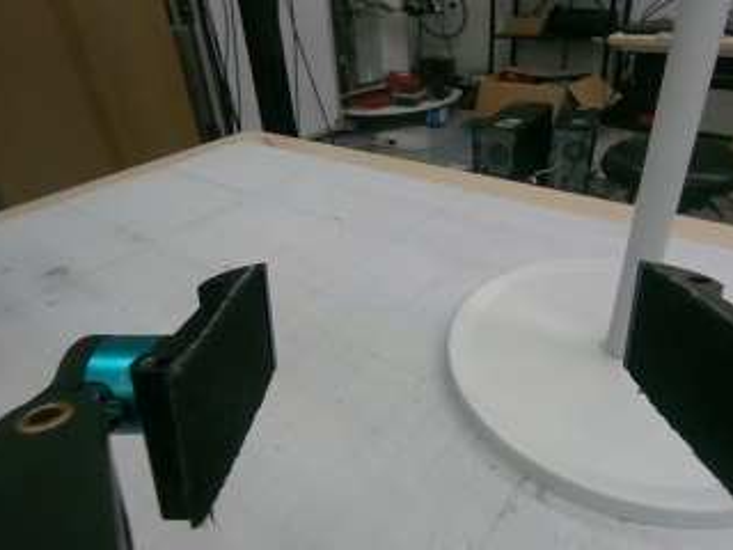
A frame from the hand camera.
<question>Is it the case that the surface at (358, 395) lies farther from the camera than the surface at (399, 30)? Return a boolean.</question>
<answer>False</answer>
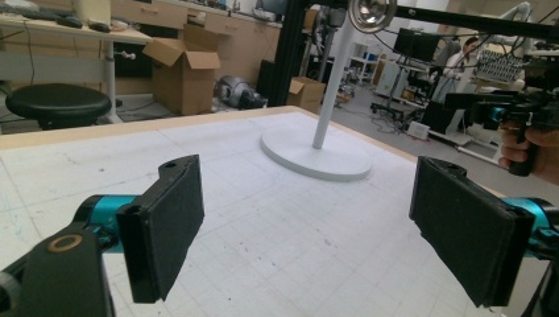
<question>Is it the case that the surface at (410, 69) lies farther from the camera than the surface at (297, 108)? Return a boolean.</question>
<answer>True</answer>
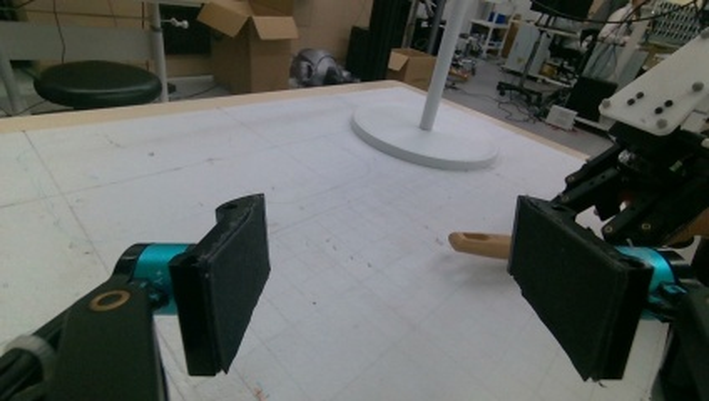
<question>Is it the case that the surface at (186, 223) lies farther from the camera than the surface at (651, 17)? Return a boolean.</question>
<answer>False</answer>
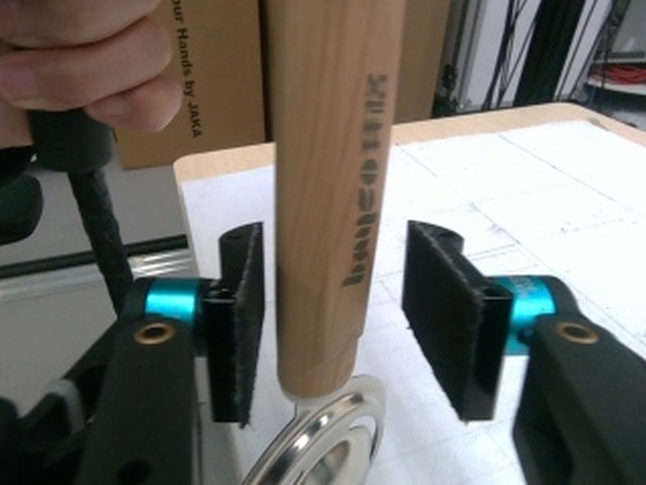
<question>Is it the case that the surface at (390, 366) lies farther from the camera than the surface at (71, 318)? Return a boolean.</question>
<answer>False</answer>
